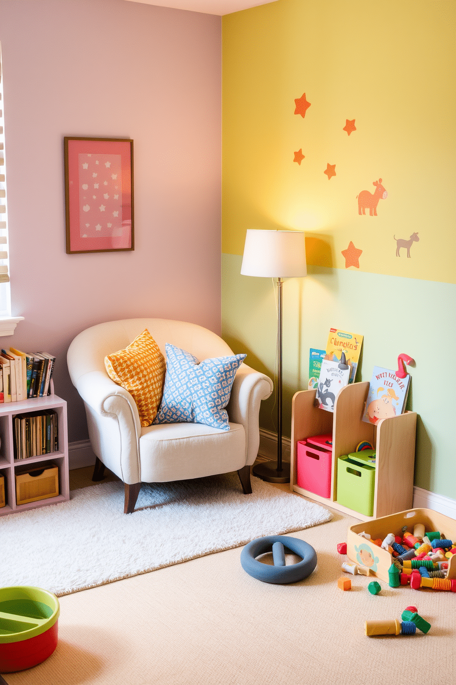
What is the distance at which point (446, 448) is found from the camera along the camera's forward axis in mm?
2982

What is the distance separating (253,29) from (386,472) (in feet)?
8.10

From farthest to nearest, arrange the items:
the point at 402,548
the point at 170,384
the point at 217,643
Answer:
the point at 170,384 > the point at 402,548 > the point at 217,643

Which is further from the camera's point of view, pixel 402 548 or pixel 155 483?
pixel 155 483

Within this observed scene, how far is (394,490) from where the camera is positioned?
305 centimetres

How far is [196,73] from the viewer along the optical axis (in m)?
3.89

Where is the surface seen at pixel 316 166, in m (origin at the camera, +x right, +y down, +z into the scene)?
(0.45, -0.90, 3.46)

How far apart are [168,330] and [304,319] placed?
748 mm

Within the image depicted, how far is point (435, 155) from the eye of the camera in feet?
9.38

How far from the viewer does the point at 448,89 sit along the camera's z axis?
2764mm

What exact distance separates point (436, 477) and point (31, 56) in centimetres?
278

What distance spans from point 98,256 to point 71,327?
16.4 inches

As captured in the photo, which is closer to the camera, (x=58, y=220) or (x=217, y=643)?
(x=217, y=643)

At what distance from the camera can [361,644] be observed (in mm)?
2184

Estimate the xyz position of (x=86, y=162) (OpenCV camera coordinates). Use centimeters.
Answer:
(-75, -95, 355)

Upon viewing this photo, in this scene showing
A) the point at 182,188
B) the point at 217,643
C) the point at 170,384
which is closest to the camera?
the point at 217,643

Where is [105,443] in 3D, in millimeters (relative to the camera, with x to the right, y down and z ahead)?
(-587, 485, 3240)

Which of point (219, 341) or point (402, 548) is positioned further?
point (219, 341)

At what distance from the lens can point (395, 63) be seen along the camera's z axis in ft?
9.75

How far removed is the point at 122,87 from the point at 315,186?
1.18 meters

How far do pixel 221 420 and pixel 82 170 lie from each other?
150 centimetres

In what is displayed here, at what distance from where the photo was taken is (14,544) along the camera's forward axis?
281cm

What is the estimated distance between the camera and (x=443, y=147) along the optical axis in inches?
111
